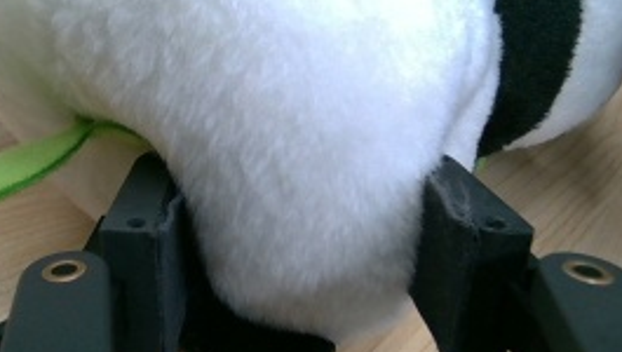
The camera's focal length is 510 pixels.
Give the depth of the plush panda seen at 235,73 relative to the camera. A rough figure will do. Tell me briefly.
The estimated depth of the plush panda seen at 235,73 from the camera is 0.08 m.

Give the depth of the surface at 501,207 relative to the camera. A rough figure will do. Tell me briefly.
The estimated depth of the surface at 501,207 from the camera is 0.08 m.

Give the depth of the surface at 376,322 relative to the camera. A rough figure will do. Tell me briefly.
The estimated depth of the surface at 376,322 from the camera is 0.10 m.

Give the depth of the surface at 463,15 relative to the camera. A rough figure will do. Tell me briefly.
The estimated depth of the surface at 463,15 from the camera is 0.11 m.

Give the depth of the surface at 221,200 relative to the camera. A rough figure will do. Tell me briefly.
The estimated depth of the surface at 221,200 from the camera is 0.08 m.

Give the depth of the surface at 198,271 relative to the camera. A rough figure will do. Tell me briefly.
The estimated depth of the surface at 198,271 from the camera is 0.09 m.

